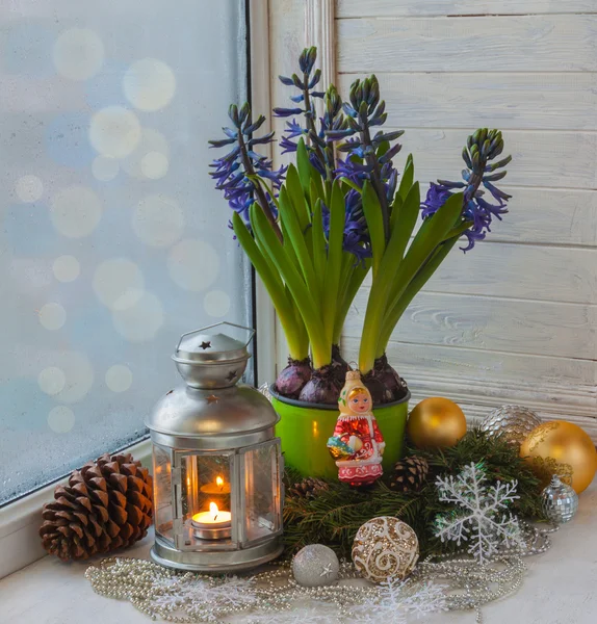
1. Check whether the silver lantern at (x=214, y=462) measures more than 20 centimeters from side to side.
Nope.
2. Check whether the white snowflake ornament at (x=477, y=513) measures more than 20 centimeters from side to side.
Nope.
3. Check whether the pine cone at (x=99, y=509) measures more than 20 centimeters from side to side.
Nope.
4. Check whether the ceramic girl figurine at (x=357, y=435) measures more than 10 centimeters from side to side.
Nope.
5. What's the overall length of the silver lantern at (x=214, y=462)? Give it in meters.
It measures roughly 0.210 meters.
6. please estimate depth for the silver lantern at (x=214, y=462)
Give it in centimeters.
Maybe 112.4 centimeters.
